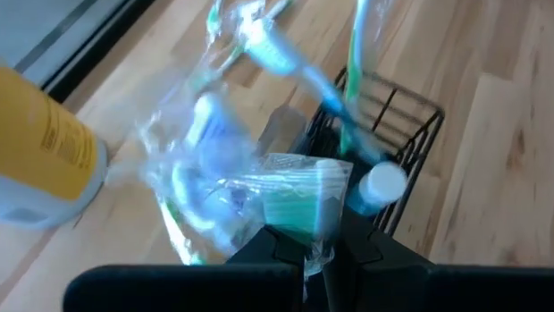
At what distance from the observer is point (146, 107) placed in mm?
317

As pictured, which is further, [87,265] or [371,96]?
[371,96]

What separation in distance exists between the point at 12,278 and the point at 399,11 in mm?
494

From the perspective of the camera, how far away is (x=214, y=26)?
1.169 ft

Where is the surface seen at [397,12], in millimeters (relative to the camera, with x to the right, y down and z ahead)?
(152, -181, 362)

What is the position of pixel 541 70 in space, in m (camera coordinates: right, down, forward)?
(0.296, -0.096, 0.316)

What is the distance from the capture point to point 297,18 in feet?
1.19

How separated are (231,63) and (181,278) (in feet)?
1.07

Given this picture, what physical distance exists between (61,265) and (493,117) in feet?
1.44

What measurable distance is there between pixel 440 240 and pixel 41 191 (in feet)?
1.08

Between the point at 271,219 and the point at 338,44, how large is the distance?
0.31 metres

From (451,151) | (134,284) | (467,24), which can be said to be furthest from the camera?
(467,24)

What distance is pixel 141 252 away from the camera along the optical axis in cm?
25.6

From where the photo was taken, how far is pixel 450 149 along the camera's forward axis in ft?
0.93

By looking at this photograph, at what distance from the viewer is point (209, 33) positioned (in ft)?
1.17

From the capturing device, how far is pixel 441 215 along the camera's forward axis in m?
0.26

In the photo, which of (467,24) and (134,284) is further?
(467,24)

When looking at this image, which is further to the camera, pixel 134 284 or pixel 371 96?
pixel 371 96

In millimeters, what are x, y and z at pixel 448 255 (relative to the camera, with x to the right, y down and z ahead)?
(147, 85, 243)

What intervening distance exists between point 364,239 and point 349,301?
0.01 m

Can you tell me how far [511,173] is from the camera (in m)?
0.27

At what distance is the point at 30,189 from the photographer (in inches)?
8.47

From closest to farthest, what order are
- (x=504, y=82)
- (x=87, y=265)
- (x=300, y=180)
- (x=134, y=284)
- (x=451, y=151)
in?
(x=134, y=284) < (x=300, y=180) < (x=87, y=265) < (x=451, y=151) < (x=504, y=82)
